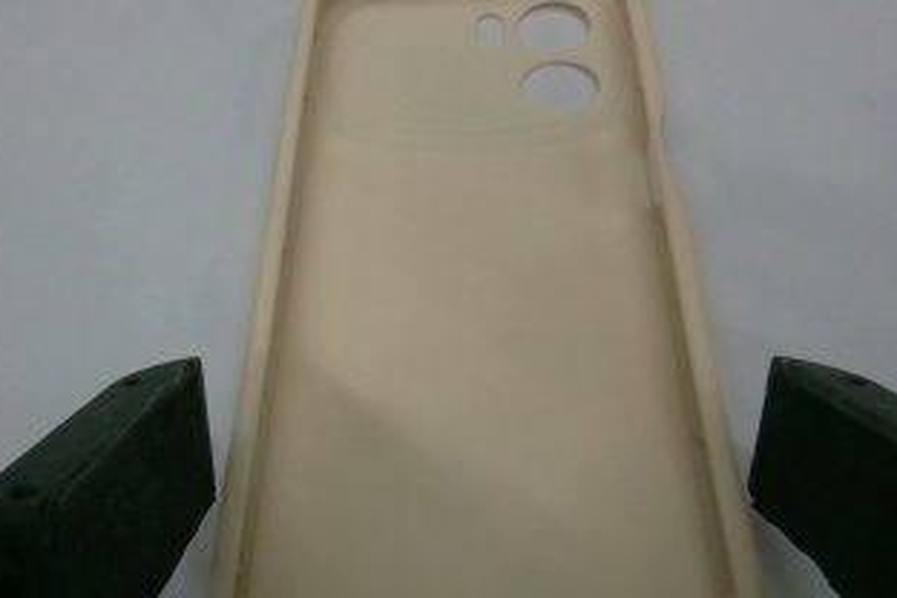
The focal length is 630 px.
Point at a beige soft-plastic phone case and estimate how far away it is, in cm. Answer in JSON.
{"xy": [487, 378], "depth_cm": 13.4}
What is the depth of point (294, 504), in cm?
11.7
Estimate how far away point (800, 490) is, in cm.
8.6
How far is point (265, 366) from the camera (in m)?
0.14
